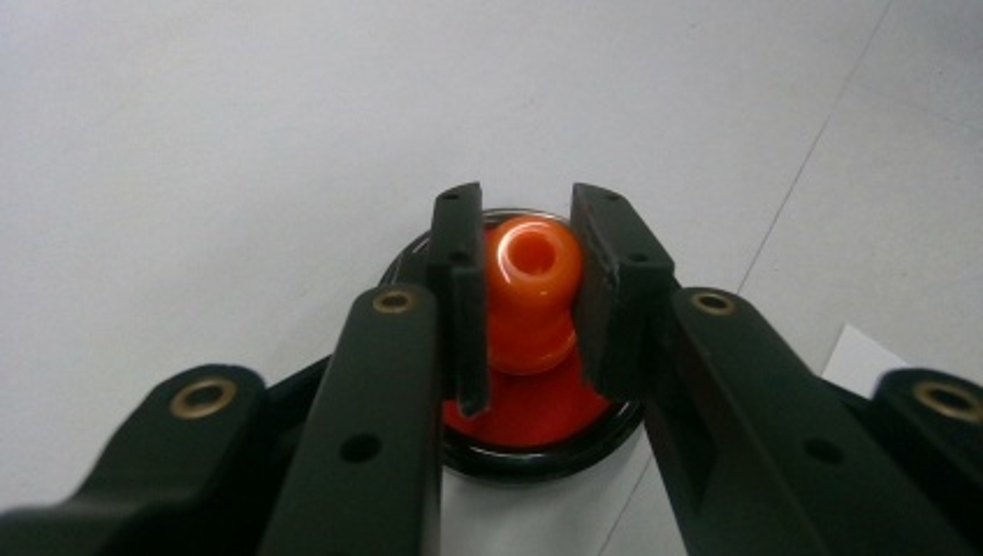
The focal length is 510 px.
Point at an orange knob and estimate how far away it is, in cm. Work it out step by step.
Pixel: (534, 249)
Edges: (534, 216), (534, 371)
Size in the image = 371 - 216 = 155 px
True size ≈ 3.1 cm
Distance = focal length · true size / size in the image = 510 · 3.1 / 155 = 10.2 cm
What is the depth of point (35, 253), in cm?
13.5
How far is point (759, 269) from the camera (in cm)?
14.0
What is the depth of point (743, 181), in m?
0.157
